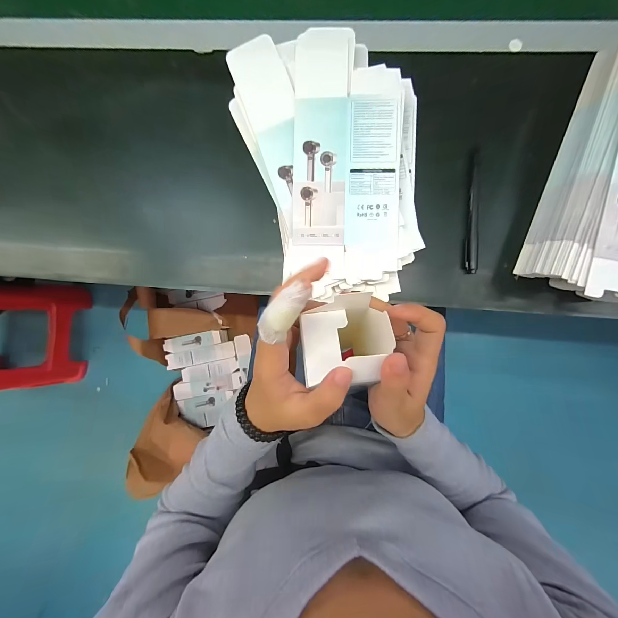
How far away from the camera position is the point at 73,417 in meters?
1.47

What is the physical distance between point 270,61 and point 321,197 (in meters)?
0.17

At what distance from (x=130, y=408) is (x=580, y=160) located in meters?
2.16

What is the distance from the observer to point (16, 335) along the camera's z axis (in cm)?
116.3

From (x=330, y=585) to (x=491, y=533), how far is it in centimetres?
18.6

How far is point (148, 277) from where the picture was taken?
388mm

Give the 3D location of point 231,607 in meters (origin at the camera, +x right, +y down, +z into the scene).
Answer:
(-0.047, 0.182, 0.167)

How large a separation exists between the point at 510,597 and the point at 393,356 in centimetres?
16.3

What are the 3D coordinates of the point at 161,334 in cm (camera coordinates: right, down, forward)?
(-55.9, 9.7, 103.7)

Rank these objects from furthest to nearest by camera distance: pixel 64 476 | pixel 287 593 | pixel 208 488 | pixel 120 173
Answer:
pixel 64 476
pixel 120 173
pixel 208 488
pixel 287 593

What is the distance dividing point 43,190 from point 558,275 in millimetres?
665

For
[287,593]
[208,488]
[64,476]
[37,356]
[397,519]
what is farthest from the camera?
[64,476]

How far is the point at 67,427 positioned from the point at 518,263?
202.8 centimetres

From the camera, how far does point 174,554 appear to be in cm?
22.9

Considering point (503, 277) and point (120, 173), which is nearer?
point (503, 277)

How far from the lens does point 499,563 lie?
188 mm

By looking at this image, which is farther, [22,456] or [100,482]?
[100,482]

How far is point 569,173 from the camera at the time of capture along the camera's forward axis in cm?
29.5

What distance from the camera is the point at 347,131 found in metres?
0.30

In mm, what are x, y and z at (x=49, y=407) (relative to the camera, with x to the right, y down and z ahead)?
(-1297, 492, 1369)

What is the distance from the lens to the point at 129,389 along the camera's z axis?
1.71 meters

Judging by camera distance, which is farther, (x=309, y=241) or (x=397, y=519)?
(x=309, y=241)

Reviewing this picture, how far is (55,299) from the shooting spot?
3.286 feet
